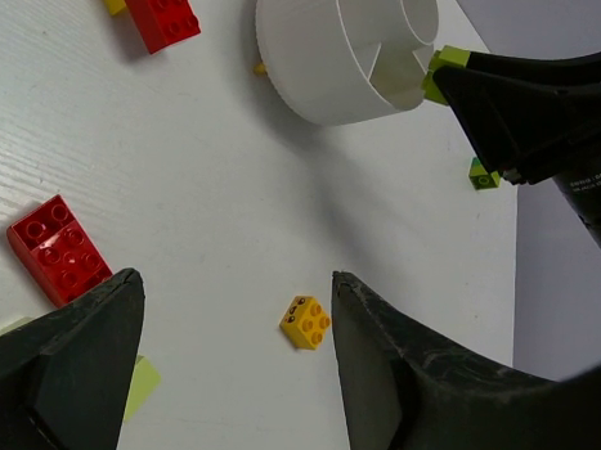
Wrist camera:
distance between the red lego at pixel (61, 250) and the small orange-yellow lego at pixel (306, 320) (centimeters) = 21
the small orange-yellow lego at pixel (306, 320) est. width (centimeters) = 4
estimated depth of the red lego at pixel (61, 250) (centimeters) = 27
